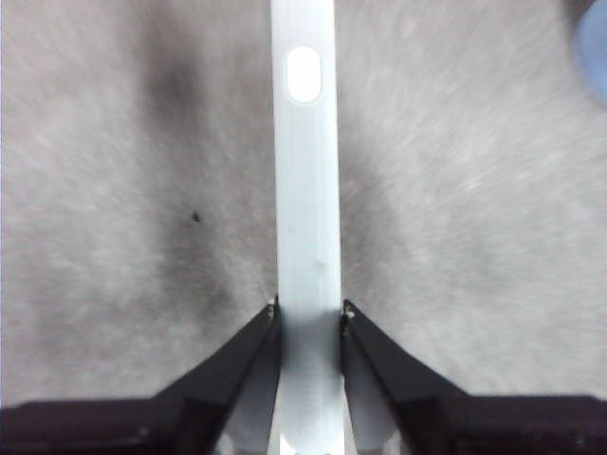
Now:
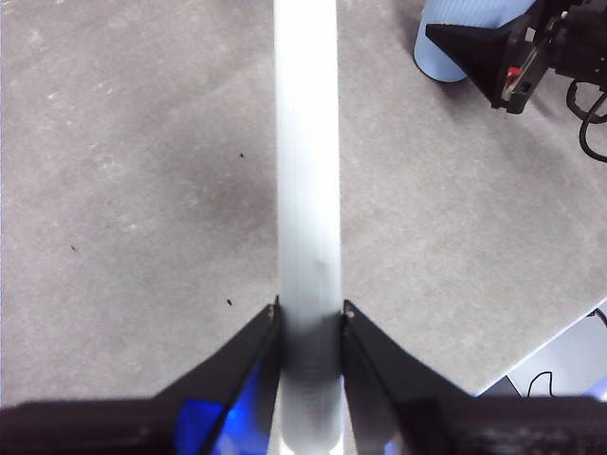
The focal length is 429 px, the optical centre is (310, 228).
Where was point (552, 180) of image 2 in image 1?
out of view
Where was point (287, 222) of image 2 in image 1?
moved
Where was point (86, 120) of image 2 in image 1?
out of view
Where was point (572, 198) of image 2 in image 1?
out of view
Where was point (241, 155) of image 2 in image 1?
[196, 217]
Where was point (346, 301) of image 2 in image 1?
on the gripper
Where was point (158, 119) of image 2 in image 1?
[40, 118]
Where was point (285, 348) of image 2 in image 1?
moved
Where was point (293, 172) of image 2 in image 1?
moved
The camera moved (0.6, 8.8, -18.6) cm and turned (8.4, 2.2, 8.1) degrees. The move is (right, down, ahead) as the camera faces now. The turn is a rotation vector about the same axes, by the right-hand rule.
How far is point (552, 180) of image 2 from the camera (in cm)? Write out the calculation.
In image 1: out of view, so can't triangulate
Estimated depth ≈ 37.3 cm
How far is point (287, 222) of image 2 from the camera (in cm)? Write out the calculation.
In image 1: it moved, so can't triangulate
Estimated depth ≈ 11.8 cm
